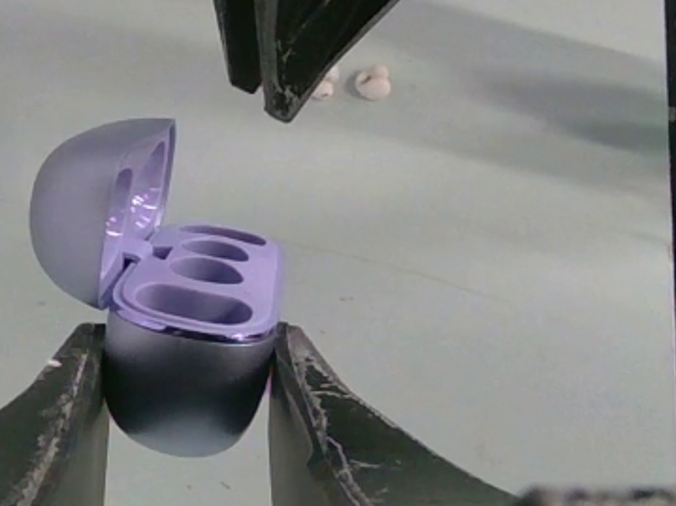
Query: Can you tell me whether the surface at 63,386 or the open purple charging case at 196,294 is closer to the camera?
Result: surface at 63,386
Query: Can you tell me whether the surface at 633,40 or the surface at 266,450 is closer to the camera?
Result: surface at 266,450
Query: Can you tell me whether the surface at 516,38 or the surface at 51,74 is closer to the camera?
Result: surface at 51,74
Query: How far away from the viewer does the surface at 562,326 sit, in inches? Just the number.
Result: 19.0
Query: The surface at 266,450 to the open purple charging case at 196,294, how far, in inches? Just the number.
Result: 1.7
